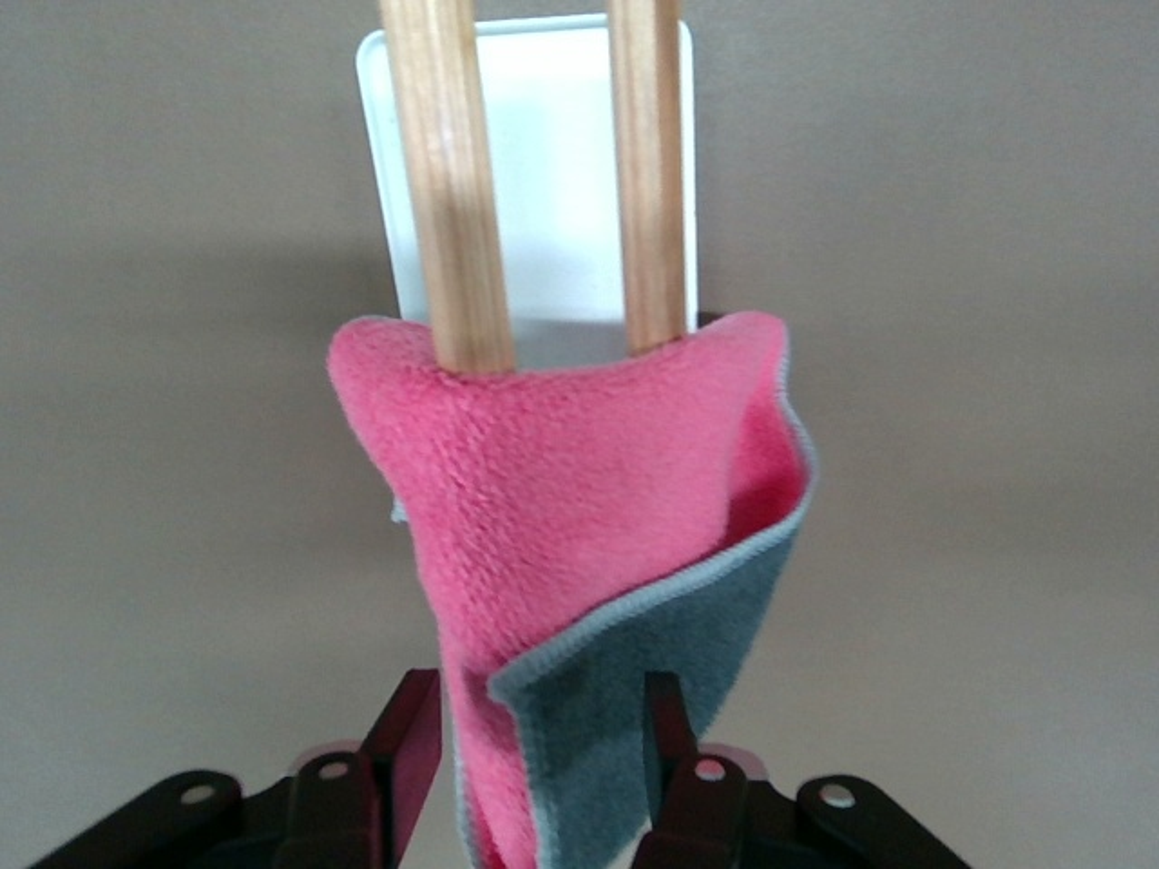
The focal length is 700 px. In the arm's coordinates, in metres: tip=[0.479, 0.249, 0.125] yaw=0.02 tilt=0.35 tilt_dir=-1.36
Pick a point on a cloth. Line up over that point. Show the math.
Cloth: pixel (605, 511)
Spot straight below the gripper: (541, 707)
Gap right in the picture ≈ 0.015 m
Gap up in the picture ≈ 0.054 m
Picture right, in the arm's axes = (cos(yaw), sin(yaw)) = (cos(0.02), sin(0.02)) = (1.000, 0.020)
Picture up, in the arm's axes = (-sin(yaw), cos(yaw)) = (-0.020, 1.000)
Move = gap right × picture right + gap up × picture up = 0.015 × (1.000, 0.020) + 0.054 × (-0.020, 1.000) = (0.014, 0.054) m
New position = tip + move = (0.479, 0.249) + (0.014, 0.054) = (0.493, 0.303) m
Distance to move = √(0.014² + 0.054²) = 0.056 m
Lined up to begin with (within 0.02 m)? 0.056 ≥ 0.02, so no
